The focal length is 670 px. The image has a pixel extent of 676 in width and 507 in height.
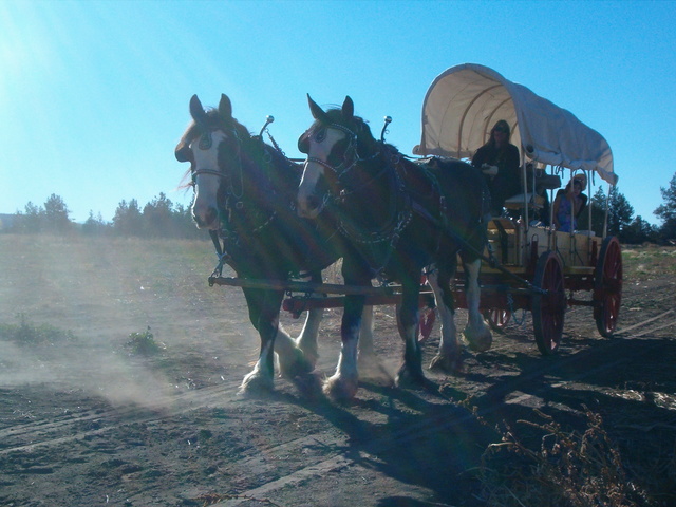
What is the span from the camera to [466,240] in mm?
6883

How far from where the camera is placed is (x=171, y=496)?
337 cm

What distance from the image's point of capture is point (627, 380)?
19.8 feet

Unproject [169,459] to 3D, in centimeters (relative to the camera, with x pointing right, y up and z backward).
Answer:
(-99, -121, -394)

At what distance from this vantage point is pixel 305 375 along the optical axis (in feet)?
20.7

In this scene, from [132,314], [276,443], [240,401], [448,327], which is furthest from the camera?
[132,314]

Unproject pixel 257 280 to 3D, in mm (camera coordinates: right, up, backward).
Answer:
(-677, -226, -5625)

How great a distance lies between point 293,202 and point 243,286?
2.79 ft

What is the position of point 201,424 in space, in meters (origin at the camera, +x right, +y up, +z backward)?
(-0.96, -1.19, -4.70)

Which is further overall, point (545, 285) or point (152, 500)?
point (545, 285)

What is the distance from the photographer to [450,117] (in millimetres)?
9180

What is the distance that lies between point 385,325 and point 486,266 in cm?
285

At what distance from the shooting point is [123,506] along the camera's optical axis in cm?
326

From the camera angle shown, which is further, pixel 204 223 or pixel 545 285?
pixel 545 285

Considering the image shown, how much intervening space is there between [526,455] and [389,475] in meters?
0.76

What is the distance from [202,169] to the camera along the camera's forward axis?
519 cm

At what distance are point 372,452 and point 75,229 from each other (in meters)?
44.9

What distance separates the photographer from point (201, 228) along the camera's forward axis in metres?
5.03

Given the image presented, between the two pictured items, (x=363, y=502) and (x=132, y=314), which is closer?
(x=363, y=502)

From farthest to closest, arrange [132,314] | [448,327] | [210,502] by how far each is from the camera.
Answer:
1. [132,314]
2. [448,327]
3. [210,502]

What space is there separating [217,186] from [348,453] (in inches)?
90.3

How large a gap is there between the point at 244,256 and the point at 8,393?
7.35ft

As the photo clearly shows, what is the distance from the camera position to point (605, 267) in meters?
9.21
